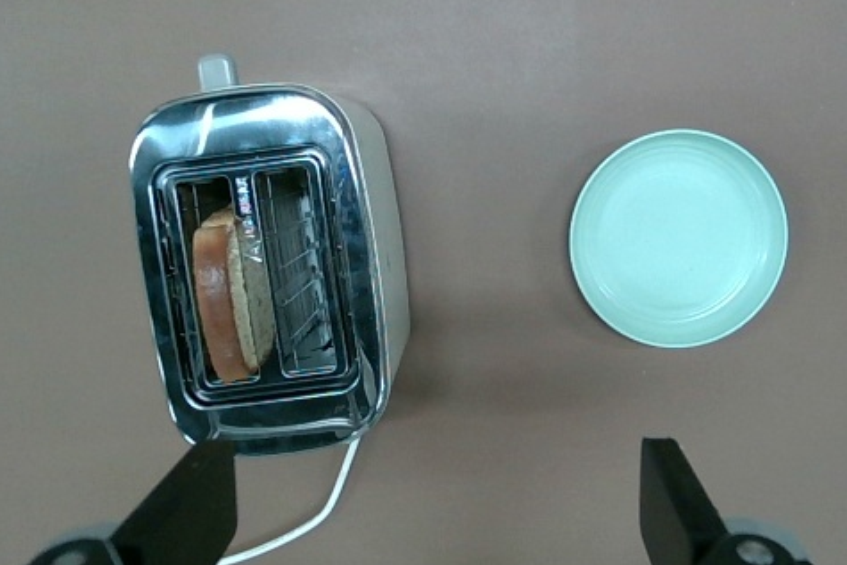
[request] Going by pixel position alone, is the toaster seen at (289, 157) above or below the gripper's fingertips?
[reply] above
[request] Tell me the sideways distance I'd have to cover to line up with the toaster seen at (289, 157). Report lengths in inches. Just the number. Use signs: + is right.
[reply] -4.6
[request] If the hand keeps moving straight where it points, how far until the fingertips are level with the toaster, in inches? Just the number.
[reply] 11.4
